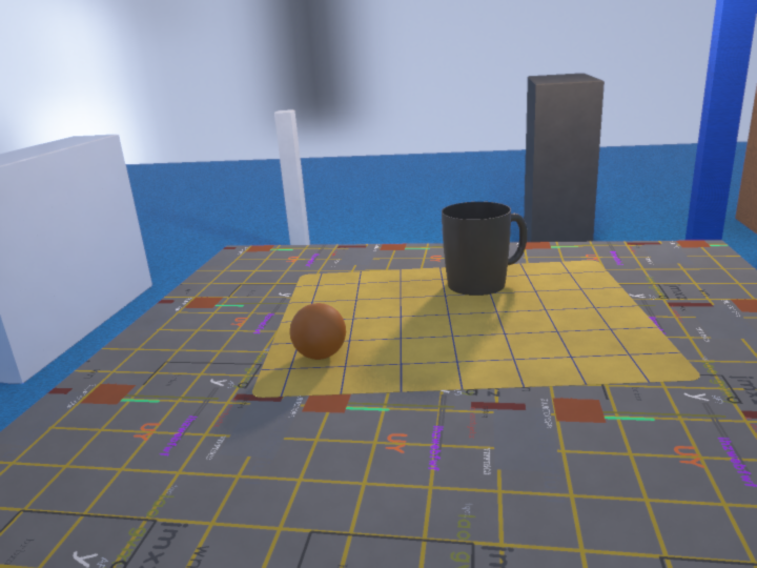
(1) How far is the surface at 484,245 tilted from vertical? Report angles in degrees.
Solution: Roughly 2 deg
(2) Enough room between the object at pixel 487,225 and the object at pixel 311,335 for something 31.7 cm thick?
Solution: No
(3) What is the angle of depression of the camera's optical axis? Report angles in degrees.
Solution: Roughly 22 deg
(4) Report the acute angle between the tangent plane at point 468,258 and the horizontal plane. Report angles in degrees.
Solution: Roughly 87 deg
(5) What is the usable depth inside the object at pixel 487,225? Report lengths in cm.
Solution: Roughly 9.4 cm
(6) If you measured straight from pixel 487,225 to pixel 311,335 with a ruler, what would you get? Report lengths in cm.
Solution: Roughly 25.2 cm
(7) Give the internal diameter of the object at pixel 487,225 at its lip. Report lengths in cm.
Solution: Roughly 8.2 cm
